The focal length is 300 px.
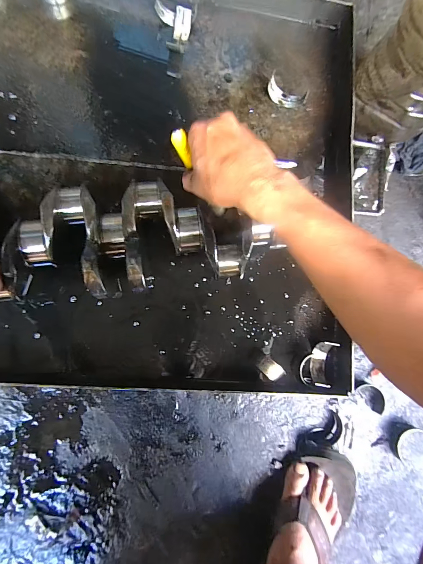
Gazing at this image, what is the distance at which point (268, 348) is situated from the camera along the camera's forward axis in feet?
1.657

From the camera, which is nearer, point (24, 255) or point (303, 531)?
point (24, 255)

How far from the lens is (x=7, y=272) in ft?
1.226

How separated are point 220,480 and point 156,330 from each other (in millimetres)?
265

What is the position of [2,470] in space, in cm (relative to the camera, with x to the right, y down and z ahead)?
(-31.5, 28.4, 45.4)

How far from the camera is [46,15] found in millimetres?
512

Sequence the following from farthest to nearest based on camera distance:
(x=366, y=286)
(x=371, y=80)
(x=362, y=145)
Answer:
(x=362, y=145)
(x=371, y=80)
(x=366, y=286)

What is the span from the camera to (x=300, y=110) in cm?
55.0

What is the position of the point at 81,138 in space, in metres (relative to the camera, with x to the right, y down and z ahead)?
(-0.215, -0.238, 0.498)

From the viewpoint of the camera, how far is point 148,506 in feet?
1.558

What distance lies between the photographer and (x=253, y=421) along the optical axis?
50.4cm

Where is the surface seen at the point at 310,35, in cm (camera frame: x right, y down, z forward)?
(18.8, -46.6, 57.0)

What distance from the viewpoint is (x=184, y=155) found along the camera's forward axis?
31.3 cm

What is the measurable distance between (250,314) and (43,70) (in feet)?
1.740

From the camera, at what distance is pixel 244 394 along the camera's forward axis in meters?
0.508

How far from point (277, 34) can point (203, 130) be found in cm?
44.6

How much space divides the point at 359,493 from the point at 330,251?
518 mm

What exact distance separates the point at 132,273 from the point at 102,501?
0.372 m

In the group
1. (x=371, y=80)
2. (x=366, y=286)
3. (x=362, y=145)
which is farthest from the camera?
(x=362, y=145)

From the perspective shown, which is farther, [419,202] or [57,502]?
[419,202]

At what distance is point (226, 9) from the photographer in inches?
21.72

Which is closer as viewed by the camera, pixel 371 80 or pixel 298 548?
pixel 298 548

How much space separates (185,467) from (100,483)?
0.133 m
